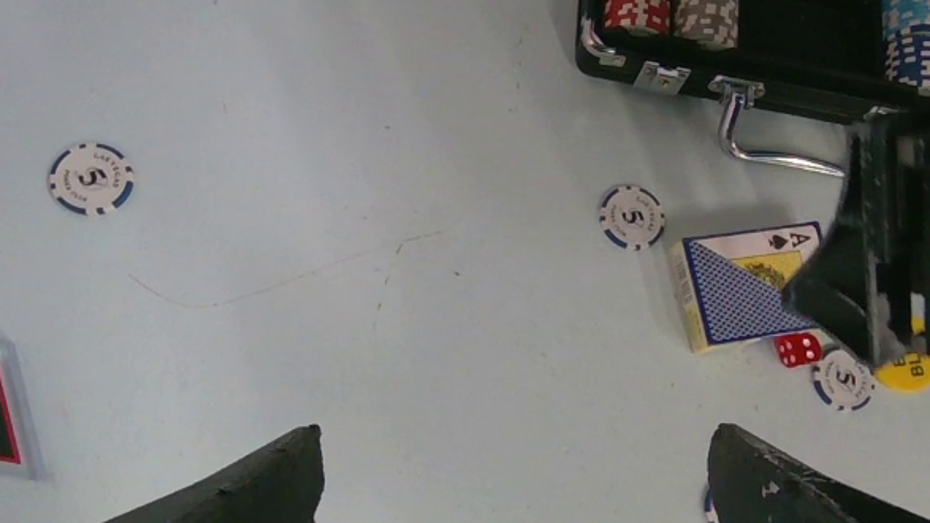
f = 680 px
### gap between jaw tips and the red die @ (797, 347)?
30.7 centimeters

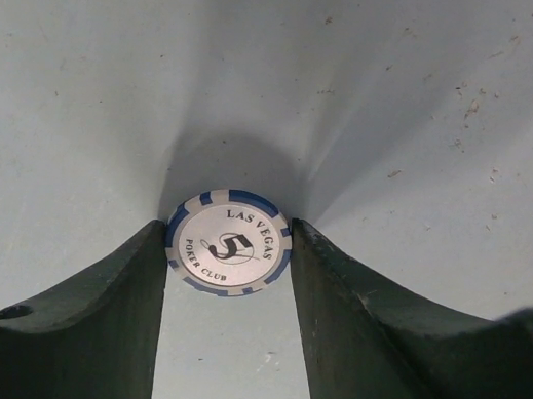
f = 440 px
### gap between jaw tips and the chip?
1.2 centimeters

